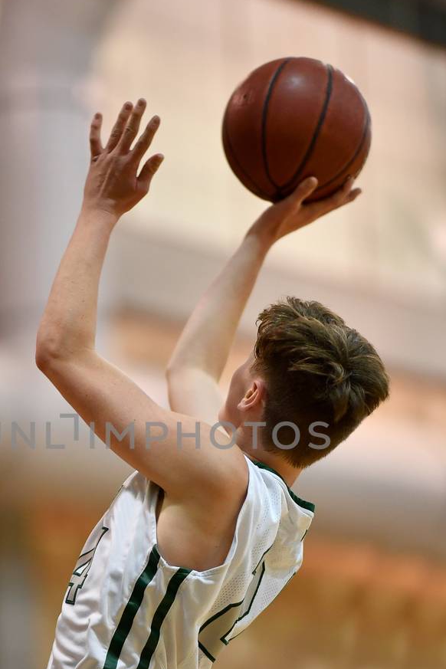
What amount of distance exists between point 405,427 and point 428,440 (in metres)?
0.54

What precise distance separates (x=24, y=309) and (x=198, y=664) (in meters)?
7.93

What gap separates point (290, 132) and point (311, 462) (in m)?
1.04

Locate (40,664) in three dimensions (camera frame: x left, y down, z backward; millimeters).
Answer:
(896, 1620, -13629)

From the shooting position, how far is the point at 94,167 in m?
5.17

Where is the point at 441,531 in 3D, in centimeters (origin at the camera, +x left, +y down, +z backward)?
(-113, 102, -1445)

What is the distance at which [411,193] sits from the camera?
18.5 meters

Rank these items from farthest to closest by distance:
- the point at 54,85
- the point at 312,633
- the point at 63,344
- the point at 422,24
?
the point at 422,24 → the point at 312,633 → the point at 54,85 → the point at 63,344

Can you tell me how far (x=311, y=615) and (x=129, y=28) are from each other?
11.7 ft

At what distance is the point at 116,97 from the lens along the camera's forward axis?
15.9 meters

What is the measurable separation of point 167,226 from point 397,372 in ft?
6.51

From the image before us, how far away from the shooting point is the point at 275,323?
17.0 ft

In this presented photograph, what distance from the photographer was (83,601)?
16.0ft

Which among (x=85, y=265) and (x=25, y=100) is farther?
(x=25, y=100)

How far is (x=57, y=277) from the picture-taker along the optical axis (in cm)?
504

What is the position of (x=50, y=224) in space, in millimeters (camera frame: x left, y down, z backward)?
(794, -506, -12892)

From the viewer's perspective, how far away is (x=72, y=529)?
14.0 meters

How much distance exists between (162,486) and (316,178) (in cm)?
143

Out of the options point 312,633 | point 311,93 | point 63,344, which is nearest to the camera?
point 63,344

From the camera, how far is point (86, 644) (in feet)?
15.7

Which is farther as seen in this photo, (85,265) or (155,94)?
(155,94)

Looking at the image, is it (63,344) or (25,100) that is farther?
(25,100)

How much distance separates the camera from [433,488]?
1422cm
